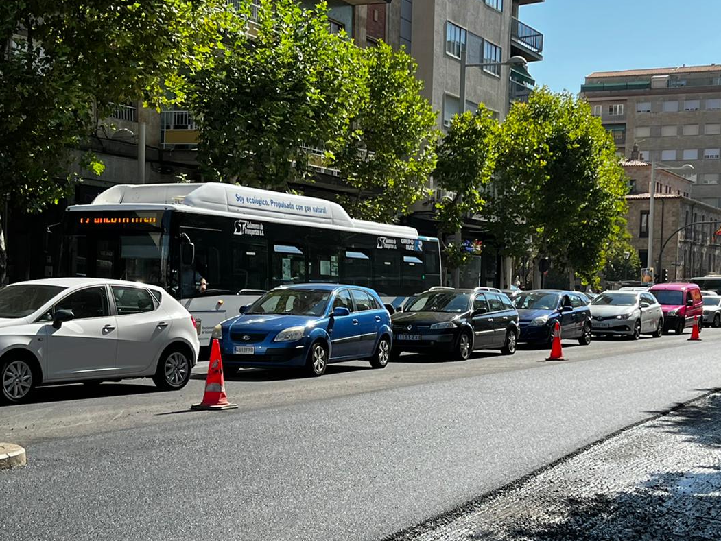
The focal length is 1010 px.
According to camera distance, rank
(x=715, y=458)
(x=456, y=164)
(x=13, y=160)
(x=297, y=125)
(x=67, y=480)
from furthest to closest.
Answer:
(x=456, y=164) → (x=297, y=125) → (x=13, y=160) → (x=715, y=458) → (x=67, y=480)

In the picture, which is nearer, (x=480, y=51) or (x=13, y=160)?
(x=13, y=160)

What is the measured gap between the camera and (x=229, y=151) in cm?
2513

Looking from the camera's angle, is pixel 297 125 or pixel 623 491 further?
pixel 297 125

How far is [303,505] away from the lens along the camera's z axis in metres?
6.52

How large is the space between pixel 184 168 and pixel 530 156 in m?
16.6

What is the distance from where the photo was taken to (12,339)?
11545 millimetres

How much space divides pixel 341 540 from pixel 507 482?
2122 millimetres

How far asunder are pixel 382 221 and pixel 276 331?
18.3 m

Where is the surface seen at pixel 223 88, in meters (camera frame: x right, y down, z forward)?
(-3.33, -4.46, 25.32)

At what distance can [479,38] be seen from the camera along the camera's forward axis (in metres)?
47.0

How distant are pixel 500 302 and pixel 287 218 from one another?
16.5 ft

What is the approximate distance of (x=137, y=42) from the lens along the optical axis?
1850 cm

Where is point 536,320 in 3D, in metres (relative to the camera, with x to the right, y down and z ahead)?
(4.38, 1.24, 24.94)

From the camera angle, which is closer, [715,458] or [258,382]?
[715,458]

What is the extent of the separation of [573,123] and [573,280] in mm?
12955

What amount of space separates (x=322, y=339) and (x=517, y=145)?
2700 cm

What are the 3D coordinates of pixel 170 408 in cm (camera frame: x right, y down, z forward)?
(-213, 155, 1149)

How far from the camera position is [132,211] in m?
18.8

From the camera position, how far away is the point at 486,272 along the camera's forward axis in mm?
48803

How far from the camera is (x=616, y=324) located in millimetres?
30867

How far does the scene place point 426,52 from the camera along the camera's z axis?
43.0 m

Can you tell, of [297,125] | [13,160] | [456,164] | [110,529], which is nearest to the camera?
[110,529]
